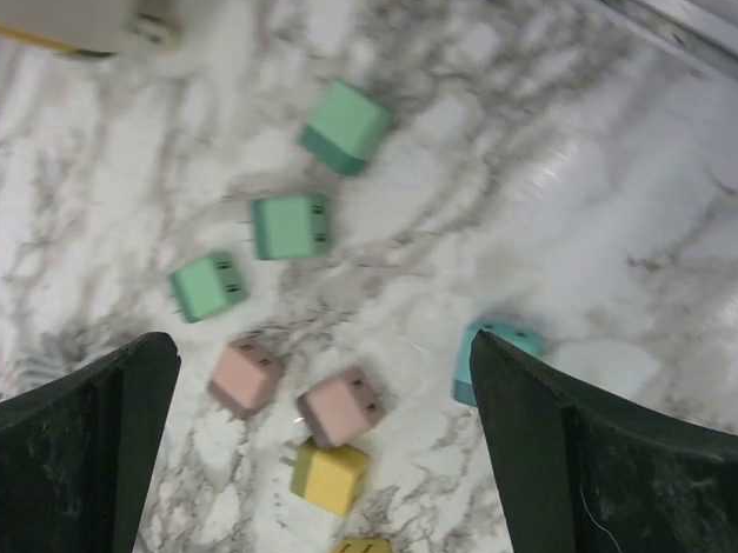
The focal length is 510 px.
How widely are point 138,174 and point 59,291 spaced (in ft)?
0.51

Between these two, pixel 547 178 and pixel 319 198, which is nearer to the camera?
pixel 547 178

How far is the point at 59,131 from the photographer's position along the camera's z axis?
43.6 cm

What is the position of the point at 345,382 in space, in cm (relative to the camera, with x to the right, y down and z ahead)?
(-1.5, 6.8, 32.7)

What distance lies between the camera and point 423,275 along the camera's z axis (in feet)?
1.05

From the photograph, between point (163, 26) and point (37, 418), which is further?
point (163, 26)

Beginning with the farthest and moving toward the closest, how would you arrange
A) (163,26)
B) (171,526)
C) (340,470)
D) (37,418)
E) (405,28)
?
1. (171,526)
2. (163,26)
3. (340,470)
4. (405,28)
5. (37,418)

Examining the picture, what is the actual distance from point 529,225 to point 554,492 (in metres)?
0.22

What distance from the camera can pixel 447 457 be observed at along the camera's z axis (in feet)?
1.08

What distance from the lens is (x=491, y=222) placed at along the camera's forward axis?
30.0 cm

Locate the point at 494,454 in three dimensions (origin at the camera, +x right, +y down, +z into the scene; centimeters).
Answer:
(3.1, 4.5, 13.0)

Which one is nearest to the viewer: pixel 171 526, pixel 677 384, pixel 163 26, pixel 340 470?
pixel 677 384

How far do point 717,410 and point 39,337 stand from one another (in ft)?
1.81

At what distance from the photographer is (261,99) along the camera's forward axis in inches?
13.77

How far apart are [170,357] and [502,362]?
0.09 metres

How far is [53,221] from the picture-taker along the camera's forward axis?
456 mm

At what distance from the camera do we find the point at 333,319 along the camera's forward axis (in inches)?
13.80

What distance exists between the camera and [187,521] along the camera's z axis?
1.432 ft

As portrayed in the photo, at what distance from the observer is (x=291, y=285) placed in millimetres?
360

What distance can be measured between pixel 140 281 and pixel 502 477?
37.5 cm

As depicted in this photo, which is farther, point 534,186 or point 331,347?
point 331,347

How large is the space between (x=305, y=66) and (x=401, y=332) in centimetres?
18.5

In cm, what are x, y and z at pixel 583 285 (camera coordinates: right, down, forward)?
(11.7, 0.5, 28.6)
